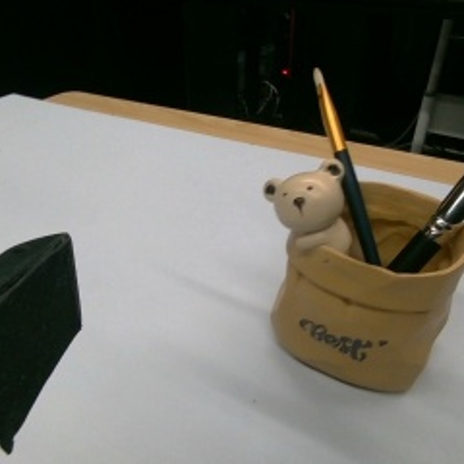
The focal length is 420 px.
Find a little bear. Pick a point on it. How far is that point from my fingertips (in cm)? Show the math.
Where the fingertips would meet: at (277, 256), depth: about 11.2 cm
Little bear: at (306, 198), depth: about 16.2 cm
Forward = object depth - fingertip depth = 16.2 - 11.2 = 5.0 cm
Right of the fingertips: about 1.5 cm
Down from the fingertips: about -1.9 cm
Straight-line distance = sqrt(forward^2 + right^2 + down^2) = sqrt(5.0^2 + 1.5^2 + (-1.9)^2) = 5.6 cm
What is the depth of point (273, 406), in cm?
19.8
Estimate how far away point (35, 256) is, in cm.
7.6
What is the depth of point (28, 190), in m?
0.379
